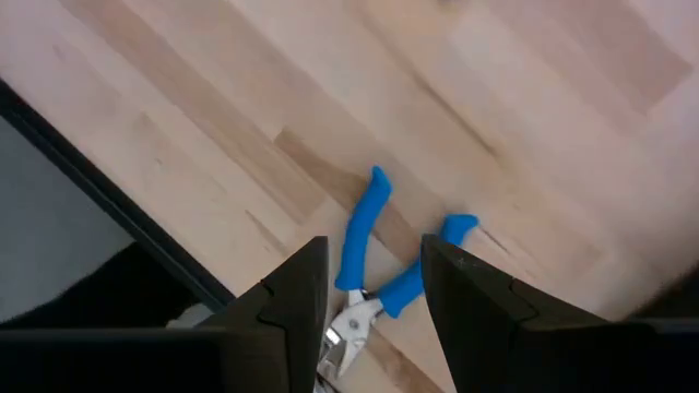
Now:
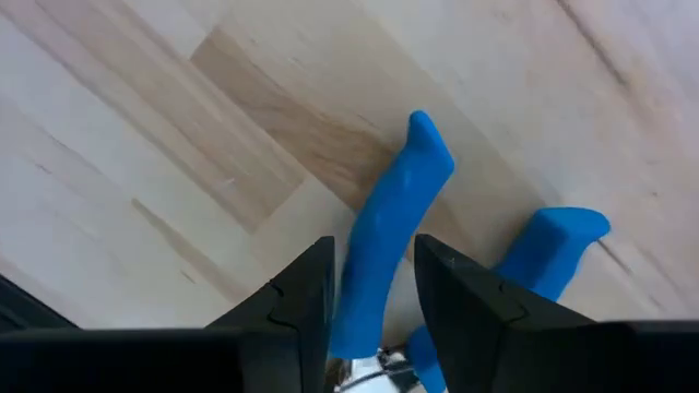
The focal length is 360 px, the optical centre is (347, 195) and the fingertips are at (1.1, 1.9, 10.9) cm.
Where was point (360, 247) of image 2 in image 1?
[348, 230]
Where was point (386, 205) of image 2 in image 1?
[362, 212]
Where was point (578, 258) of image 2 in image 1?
[463, 235]
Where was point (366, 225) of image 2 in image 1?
[354, 222]
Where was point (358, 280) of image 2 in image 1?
[349, 252]
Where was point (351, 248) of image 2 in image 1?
[347, 233]
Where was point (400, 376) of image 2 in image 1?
[374, 306]
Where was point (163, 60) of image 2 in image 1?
[263, 143]
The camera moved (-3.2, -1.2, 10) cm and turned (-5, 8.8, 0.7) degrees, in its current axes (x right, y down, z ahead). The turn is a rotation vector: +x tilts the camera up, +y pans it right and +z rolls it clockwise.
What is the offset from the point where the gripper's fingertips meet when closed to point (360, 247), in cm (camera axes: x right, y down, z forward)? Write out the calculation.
Match in image 1: (348, 230)
Lens distortion: small
Without the rotation = (348, 230) rotated by (5, -8.8, -0.7) degrees = (293, 199)
Disparity in x = 293 - 360 = -67 px
Pixels from centre = 293 - 347 = -54 px
Depth = (focal length * move right - pixels from centre * move ahead) / disparity = (360 * (-3.2) - (-54) * 10) / (-67) = (-1152 - (-540)) / (-67) = -612 / (-67) = 9.1 cm
Right of the camera = (x - centre x) * depth / focal length = (360 - 347) * 9.1 / 360 = 0.3 cm
Down from the camera = (y - centre y) * depth / focal length = (247 - 195) * 9.1 / 360 = 1.3 cm
From the fingertips = (right, down, depth) - fingertips = (0.3, 1.3, 9.1) - (1.1, 1.9, 10.9) = (-0.8, -0.6, -1.8) cm
Between the fingers? maybe
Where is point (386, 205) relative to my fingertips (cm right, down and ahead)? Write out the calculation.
Match in image 1: (362, 212)
Lens distortion: small
Without the rotation = (362, 212) rotated by (5, -8.8, -0.7) degrees = (307, 181)
Disparity in x = 307 - 386 = -79 px
Pixels from centre = 307 - 347 = -40 px
Depth = (focal length * move right - pixels from centre * move ahead) / disparity = (360 * (-3.2) - (-40) * 10) / (-79) = (-1152 - (-400)) / (-79) = -752 / (-79) = 9.5 cm
Right of the camera = (x - centre x) * depth / focal length = (386 - 347) * 9.5 / 360 = 1.0 cm
Down from the camera = (y - centre y) * depth / focal length = (205 - 195) * 9.5 / 360 = 0.3 cm
From the fingertips = (right, down, depth) - fingertips = (1.0, 0.3, 9.5) - (1.1, 1.9, 10.9) = (-0.1, -1.6, -1.4) cm
Between the fingers? no
